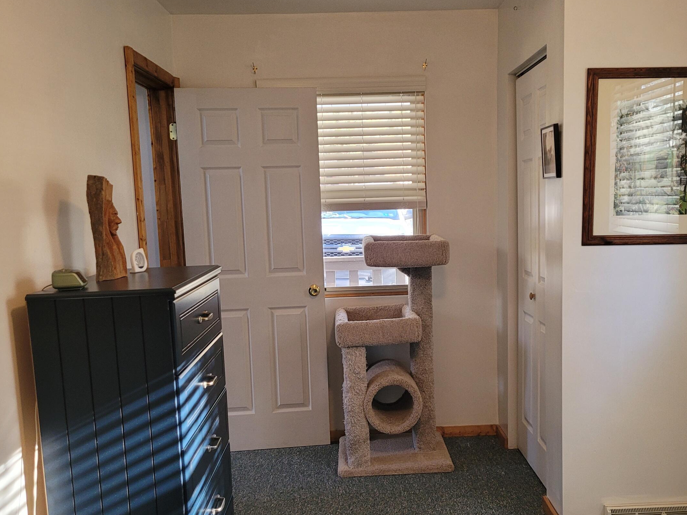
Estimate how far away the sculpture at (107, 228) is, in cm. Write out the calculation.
Endpoints: (100, 175), (112, 279)
Physical size ≈ 32.6 cm
Size in the image = √((112 − 100)² + (279 − 175)²) = 105 px
Focal length ≈ 730 px
Depth = focal length × physical size / size in the image = 730 × 32.6 / 105 = 226.6 cm
